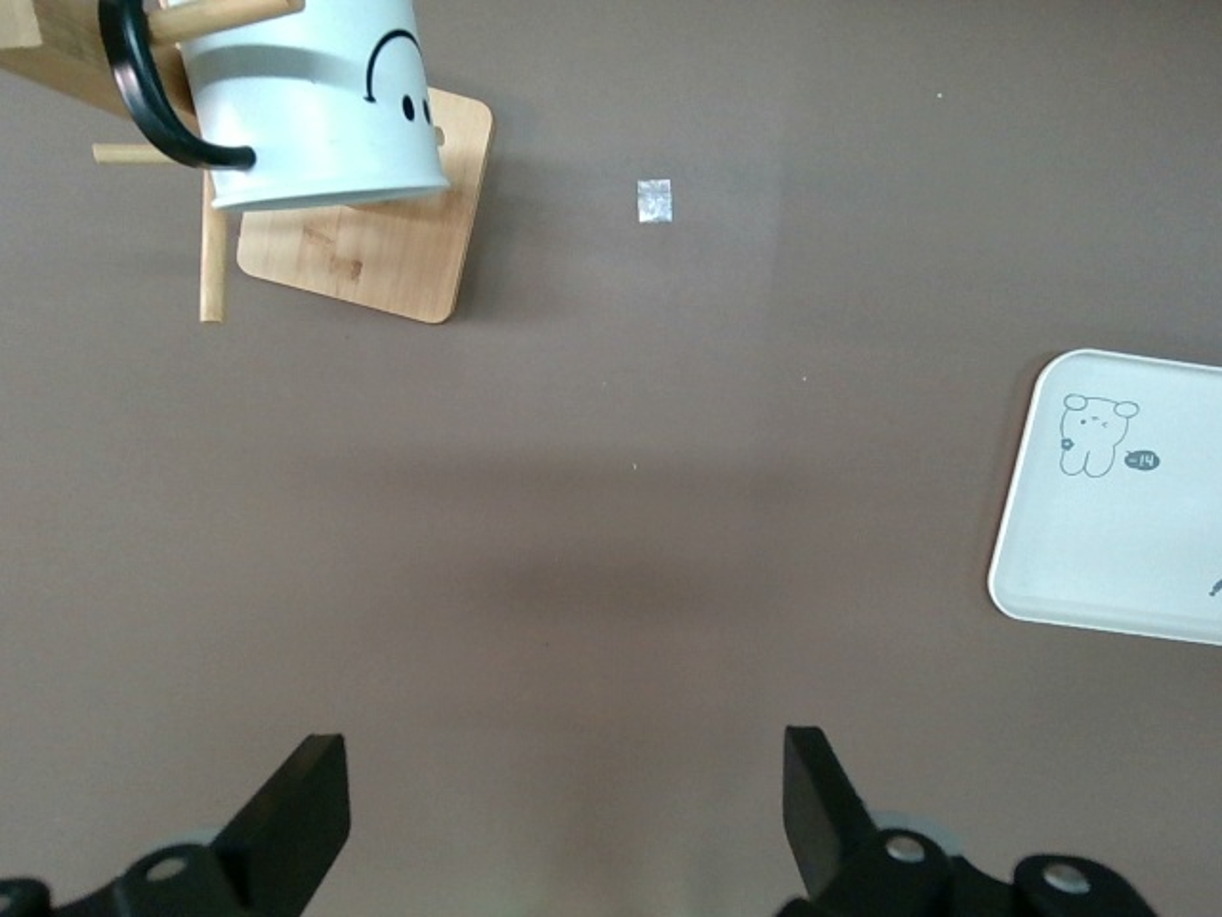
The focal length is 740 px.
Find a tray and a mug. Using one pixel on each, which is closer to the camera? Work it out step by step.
Tray: at (1110, 543), depth: about 59.2 cm
Mug: at (312, 96), depth: about 26.0 cm
Depths: 26.0 < 59.2
Closer to the camera: mug
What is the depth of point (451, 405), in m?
0.569
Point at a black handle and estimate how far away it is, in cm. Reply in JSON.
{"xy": [159, 128], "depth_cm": 23.7}
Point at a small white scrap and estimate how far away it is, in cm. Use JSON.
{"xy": [655, 209], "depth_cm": 54.0}
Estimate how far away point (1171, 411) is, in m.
0.569
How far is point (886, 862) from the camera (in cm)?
10.1
